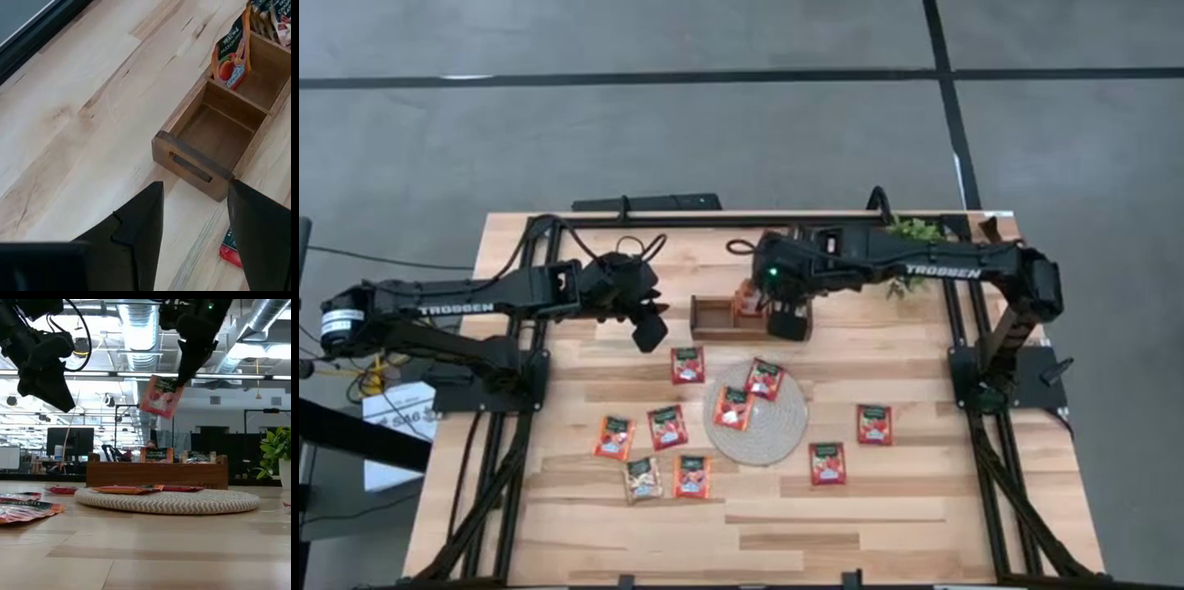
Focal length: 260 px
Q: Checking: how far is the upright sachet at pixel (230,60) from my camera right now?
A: 0.249 m.
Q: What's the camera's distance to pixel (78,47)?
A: 0.329 m.
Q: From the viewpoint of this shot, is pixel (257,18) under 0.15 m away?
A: Nope.
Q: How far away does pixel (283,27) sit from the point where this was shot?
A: 0.258 m.
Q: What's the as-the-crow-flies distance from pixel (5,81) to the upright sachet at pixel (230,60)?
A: 0.250 m.
